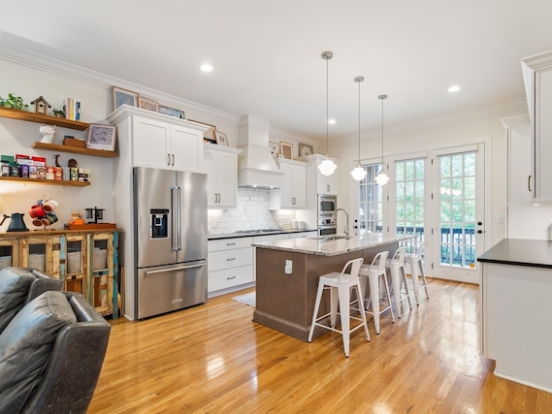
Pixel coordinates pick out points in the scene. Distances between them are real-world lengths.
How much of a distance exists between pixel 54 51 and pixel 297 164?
4.09 m

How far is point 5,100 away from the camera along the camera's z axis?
10.1 ft

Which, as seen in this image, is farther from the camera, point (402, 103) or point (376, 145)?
point (376, 145)

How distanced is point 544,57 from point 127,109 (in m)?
3.71

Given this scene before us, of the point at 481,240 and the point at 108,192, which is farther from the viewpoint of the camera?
the point at 481,240

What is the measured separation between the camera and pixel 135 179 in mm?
3470

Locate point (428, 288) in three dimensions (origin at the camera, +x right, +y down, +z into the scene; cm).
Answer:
(241, 129, 465)

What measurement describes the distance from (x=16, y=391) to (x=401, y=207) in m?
5.79

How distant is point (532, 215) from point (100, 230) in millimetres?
5195

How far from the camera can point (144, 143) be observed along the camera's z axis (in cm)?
357

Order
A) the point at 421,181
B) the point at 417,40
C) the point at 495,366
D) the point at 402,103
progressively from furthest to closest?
the point at 421,181 > the point at 402,103 > the point at 417,40 > the point at 495,366

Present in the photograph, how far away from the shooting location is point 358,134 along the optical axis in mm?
6268

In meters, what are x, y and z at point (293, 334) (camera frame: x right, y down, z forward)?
(0.18, 1.26, 2.95)

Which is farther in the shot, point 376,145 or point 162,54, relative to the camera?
point 376,145

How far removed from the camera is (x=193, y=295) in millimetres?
3899

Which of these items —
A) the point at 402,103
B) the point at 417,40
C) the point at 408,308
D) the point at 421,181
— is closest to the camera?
the point at 417,40

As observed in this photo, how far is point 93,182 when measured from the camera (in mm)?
3730

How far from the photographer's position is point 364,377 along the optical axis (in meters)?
2.22

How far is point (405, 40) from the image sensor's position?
2.94m

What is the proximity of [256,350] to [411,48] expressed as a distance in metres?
3.39

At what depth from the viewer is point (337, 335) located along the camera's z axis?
9.78ft

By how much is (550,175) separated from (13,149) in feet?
15.4

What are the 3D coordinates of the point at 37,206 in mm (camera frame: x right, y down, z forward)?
(-2500, -10, 3168)
